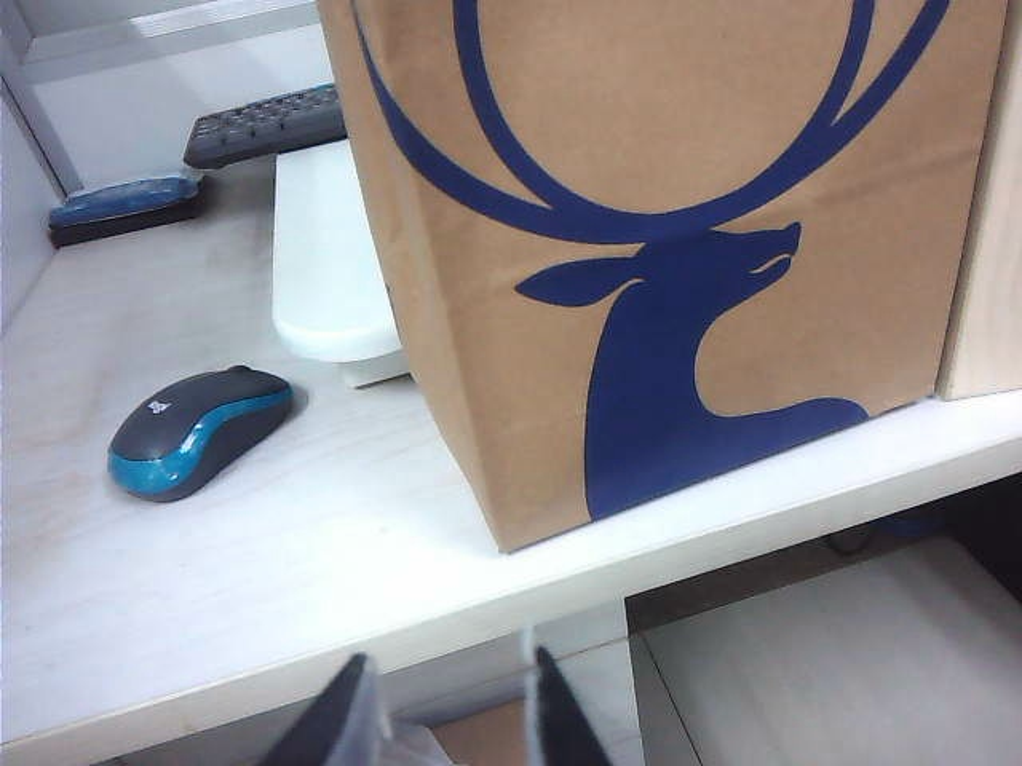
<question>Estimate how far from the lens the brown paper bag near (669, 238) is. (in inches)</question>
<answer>9.3in.</answer>
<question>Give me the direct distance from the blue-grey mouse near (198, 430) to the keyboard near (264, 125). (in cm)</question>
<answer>36.6cm.</answer>
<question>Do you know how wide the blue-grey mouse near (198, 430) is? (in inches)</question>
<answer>2.0in.</answer>
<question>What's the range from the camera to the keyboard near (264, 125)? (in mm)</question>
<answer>614mm.</answer>
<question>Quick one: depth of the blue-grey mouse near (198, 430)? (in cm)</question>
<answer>34.6cm.</answer>
